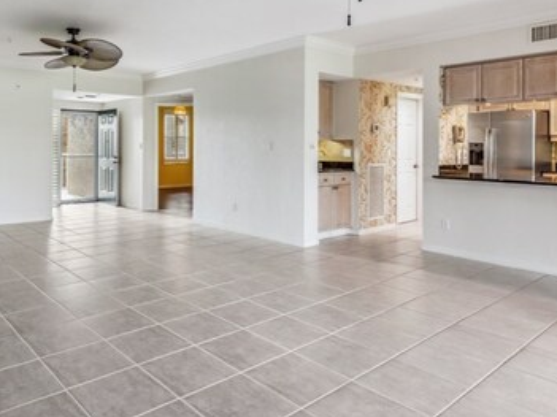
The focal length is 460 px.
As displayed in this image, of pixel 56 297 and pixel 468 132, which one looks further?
pixel 468 132

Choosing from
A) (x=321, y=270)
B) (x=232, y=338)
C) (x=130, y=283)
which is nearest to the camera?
(x=232, y=338)

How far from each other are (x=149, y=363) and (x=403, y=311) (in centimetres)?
208

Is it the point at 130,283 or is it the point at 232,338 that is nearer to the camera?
the point at 232,338

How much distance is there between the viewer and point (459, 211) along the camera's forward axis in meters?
5.96

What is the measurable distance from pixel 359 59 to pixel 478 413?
507cm

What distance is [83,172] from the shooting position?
969cm

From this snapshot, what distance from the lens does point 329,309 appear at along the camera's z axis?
3.91 m

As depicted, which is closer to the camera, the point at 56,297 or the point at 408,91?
the point at 56,297

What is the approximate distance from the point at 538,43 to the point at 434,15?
3.59 feet

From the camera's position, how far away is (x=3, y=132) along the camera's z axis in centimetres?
675

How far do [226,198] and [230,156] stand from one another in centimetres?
68

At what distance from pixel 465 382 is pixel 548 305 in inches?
73.5

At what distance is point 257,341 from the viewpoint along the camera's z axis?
127 inches

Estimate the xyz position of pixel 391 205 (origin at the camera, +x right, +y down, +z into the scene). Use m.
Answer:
(1.78, -0.11, 8.02)

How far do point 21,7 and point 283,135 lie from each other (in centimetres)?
355

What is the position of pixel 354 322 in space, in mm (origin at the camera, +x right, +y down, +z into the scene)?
(519, 807, 3659)

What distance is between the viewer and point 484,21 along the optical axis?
5259 millimetres

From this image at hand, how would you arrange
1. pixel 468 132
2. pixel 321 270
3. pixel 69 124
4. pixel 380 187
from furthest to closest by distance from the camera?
pixel 69 124, pixel 380 187, pixel 468 132, pixel 321 270

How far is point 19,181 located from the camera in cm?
707

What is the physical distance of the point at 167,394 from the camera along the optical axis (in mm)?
2500

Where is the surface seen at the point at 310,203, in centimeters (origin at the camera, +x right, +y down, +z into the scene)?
(37, -10, 619)

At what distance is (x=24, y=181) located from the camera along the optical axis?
23.4 feet
